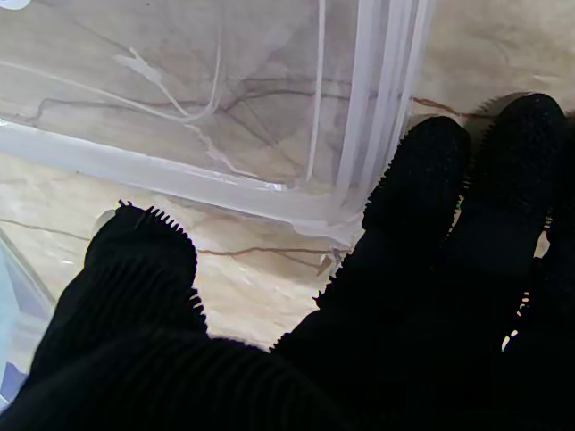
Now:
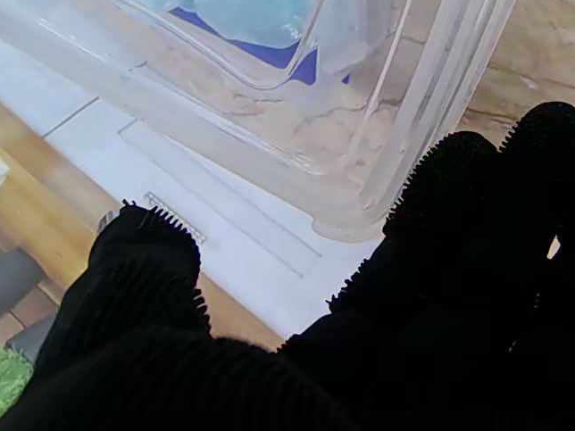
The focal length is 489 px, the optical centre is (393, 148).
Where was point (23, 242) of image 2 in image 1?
out of view
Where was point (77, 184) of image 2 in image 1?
out of view
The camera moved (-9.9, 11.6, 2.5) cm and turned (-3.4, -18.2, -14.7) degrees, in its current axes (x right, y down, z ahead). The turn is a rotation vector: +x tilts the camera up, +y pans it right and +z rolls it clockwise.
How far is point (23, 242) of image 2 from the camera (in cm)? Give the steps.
In image 1: out of view, so can't triangulate
Estimated depth ≈ 41.6 cm
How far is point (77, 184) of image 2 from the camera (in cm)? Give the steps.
In image 1: out of view, so can't triangulate
Estimated depth ≈ 46.0 cm
